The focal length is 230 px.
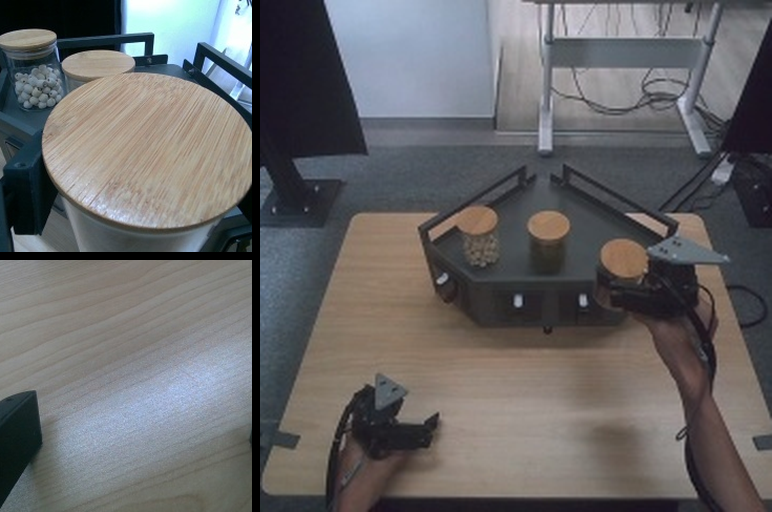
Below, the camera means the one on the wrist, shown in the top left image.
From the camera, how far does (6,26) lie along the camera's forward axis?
1.251m

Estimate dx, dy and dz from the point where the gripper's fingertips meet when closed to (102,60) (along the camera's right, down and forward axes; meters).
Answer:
(-0.027, -0.067, 0.098)

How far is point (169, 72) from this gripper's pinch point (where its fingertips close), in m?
0.309

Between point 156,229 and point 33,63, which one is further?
point 33,63

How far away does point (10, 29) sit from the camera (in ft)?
4.191

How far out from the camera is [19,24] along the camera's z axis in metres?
1.309

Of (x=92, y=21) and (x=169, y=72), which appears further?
(x=92, y=21)

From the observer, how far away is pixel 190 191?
0.176ft

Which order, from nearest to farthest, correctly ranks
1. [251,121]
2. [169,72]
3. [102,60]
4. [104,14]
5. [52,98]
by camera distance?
[102,60] → [251,121] → [52,98] → [169,72] → [104,14]

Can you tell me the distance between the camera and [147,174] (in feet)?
0.186

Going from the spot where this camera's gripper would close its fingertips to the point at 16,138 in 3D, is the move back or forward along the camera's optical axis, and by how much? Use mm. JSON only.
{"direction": "forward", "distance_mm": 137}

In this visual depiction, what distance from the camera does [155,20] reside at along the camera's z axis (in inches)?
66.61

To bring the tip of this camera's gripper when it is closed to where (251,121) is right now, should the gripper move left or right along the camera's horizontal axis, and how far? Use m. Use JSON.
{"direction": "right", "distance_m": 0.140}

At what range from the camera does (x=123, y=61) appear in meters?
0.210

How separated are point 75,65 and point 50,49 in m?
0.083

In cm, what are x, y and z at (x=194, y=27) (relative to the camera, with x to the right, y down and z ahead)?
(47.6, -68.0, 158.6)

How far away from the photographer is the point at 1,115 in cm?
25.1

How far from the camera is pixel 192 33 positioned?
1.616 metres

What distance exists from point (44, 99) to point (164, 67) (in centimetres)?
22.1

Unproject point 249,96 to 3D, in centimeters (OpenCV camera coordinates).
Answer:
(94.0, -22.8, 176.0)

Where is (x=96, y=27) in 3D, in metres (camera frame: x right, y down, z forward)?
(-0.193, -0.657, 1.517)

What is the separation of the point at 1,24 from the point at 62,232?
51.23 inches

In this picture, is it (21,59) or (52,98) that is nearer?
(21,59)

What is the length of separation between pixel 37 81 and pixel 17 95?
39 millimetres

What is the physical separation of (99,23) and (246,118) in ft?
4.662

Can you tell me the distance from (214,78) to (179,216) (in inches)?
79.82

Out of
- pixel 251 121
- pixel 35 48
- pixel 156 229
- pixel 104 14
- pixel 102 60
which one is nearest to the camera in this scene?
pixel 156 229
